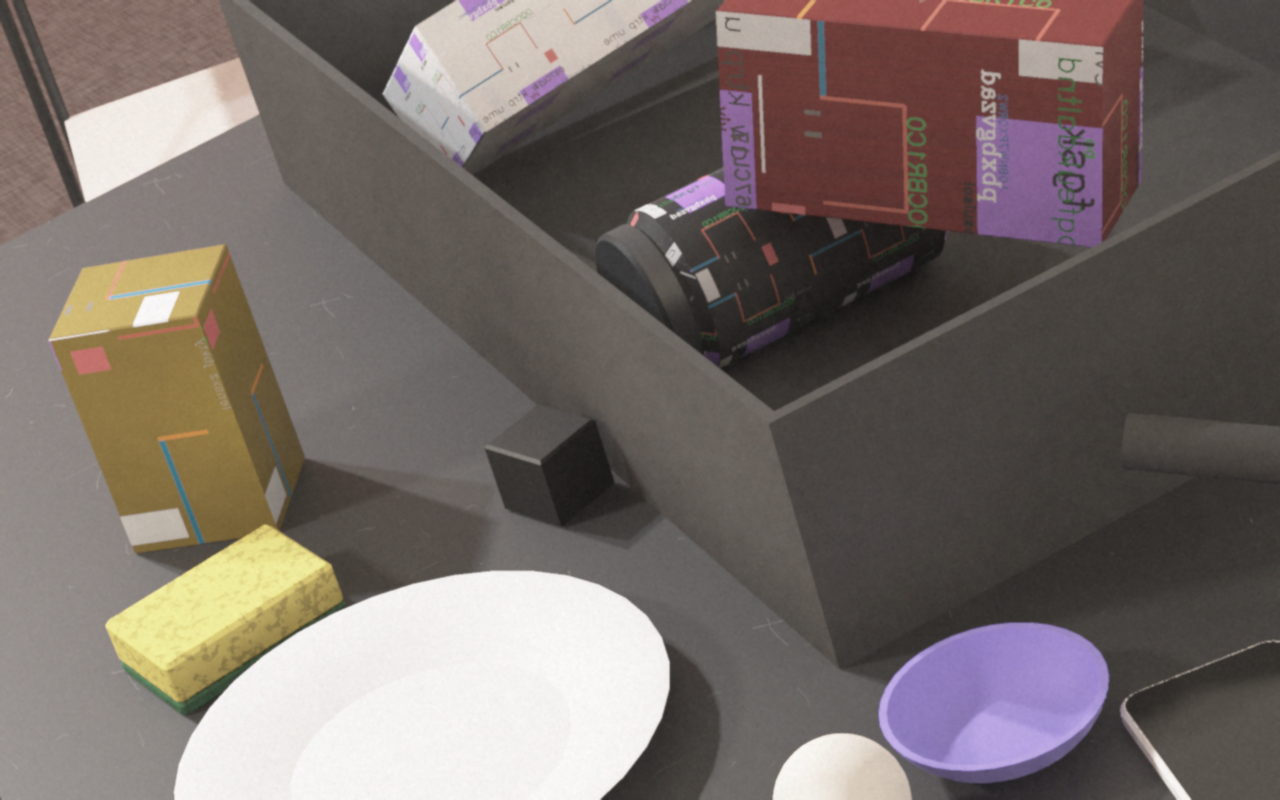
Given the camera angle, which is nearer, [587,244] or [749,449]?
[749,449]

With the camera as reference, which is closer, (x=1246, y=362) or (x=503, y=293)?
(x=1246, y=362)

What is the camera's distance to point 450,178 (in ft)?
5.408

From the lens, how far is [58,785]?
1.536 meters

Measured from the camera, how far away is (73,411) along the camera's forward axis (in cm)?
180.1

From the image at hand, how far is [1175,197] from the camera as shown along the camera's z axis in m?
1.694

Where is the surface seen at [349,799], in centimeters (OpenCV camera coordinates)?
(-11.6, 16.0, 146.7)

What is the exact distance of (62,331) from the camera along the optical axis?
1.616 meters

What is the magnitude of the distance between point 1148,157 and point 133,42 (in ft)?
7.583

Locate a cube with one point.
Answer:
(549, 465)

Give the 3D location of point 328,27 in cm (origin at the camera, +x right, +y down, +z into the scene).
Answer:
(-16.3, -19.5, 192.1)

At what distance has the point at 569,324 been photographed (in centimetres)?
158.3

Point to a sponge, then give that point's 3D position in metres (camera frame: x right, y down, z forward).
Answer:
[223, 617], at (-0.177, 0.092, 1.560)

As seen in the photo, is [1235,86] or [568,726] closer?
[568,726]

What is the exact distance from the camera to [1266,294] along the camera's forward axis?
149.0 centimetres

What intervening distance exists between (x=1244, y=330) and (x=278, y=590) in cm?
42.2

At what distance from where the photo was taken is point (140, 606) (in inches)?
62.37

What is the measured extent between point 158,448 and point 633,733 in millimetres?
314

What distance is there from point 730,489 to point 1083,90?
0.736 ft
